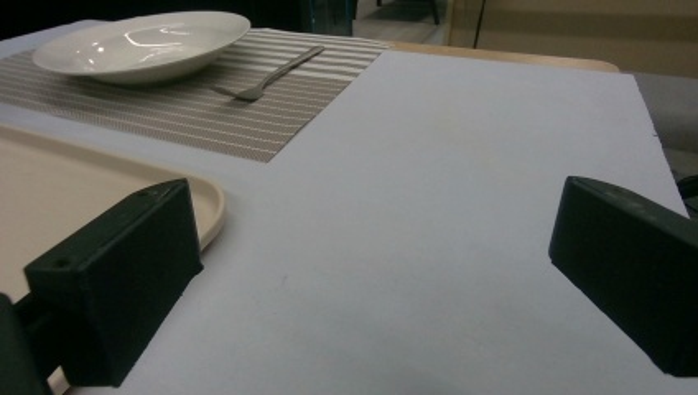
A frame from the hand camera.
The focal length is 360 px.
**Give the depth of the point at 516,379 relative to the camera.**
12.8 cm.

**How much farther off is the point at 162,89 than the point at 407,209?**
15.2 cm.

**Has the point at 578,262 got more than 4 cm of space between it and the camera?**
Yes.

**The point at 321,313 or the point at 461,173, farther from camera?**
The point at 461,173.

